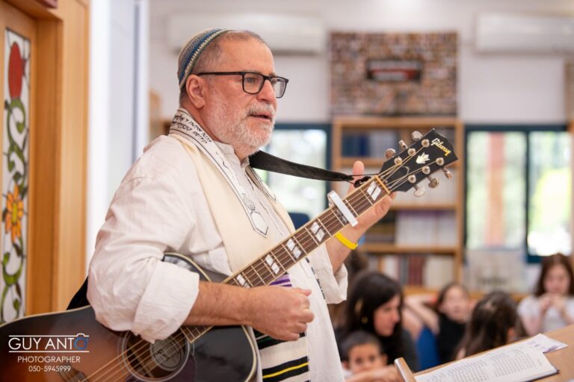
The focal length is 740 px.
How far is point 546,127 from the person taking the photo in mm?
6438

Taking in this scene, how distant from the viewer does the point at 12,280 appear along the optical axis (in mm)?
2484

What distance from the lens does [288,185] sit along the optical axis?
260 inches

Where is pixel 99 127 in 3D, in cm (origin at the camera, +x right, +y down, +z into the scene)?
(-77, -26, 305)

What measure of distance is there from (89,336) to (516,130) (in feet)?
18.3

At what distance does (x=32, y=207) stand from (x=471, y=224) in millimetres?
4637

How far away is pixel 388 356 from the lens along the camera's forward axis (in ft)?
11.0

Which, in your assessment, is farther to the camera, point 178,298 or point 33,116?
point 33,116

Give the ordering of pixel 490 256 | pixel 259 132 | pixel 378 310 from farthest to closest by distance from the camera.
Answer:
pixel 490 256 > pixel 378 310 > pixel 259 132

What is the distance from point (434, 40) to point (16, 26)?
4.54 meters

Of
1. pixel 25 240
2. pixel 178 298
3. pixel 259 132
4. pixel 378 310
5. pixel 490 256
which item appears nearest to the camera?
pixel 178 298

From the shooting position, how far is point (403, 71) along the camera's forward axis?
20.8 feet

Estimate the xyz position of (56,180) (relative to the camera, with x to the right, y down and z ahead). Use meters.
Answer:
(-0.83, -0.04, 2.65)

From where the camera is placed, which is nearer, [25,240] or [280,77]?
[280,77]

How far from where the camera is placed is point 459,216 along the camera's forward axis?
6.23 m

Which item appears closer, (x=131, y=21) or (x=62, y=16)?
(x=62, y=16)

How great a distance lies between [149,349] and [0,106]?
1221 mm

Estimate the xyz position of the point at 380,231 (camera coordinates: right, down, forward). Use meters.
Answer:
(0.80, 0.35, 6.32)

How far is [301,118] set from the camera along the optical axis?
6496 millimetres

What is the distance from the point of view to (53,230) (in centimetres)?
265

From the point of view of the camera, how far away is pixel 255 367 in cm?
147

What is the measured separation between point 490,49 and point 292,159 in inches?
77.1

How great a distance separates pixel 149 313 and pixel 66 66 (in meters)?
1.58
